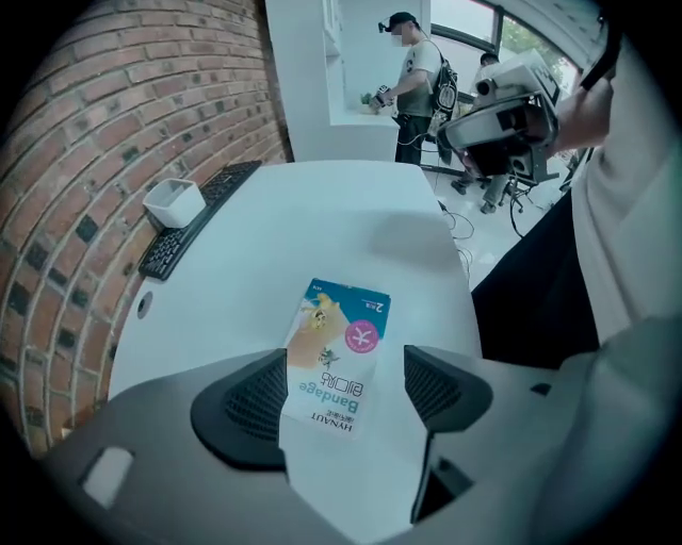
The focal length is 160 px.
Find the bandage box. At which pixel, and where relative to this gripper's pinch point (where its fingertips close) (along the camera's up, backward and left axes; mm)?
(339, 346), offset (-15, -27, 13)

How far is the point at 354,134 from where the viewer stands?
0.721 meters

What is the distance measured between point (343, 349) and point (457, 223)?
1.694m

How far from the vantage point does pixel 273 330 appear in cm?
16.6

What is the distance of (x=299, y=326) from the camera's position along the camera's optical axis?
149mm

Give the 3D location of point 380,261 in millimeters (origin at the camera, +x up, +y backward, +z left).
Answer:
(13, -211, -48)

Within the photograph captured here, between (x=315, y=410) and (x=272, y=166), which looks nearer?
(x=315, y=410)

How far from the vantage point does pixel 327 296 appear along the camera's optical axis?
16.5cm

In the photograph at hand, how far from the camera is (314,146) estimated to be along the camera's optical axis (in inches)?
30.84

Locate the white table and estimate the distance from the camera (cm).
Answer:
[321, 229], 24.9 cm

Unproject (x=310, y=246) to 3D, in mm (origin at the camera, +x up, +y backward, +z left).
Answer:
(36, -230, 50)

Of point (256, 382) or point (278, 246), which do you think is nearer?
point (256, 382)

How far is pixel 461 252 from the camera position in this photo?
113.4 centimetres

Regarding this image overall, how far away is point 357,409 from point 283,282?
0.530ft

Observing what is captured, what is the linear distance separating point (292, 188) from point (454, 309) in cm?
37.4

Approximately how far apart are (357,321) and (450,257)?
0.562 ft

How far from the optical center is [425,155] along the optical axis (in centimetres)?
180.8

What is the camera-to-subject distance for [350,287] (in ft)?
0.559

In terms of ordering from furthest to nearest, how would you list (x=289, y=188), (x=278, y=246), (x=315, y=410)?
(x=289, y=188), (x=278, y=246), (x=315, y=410)
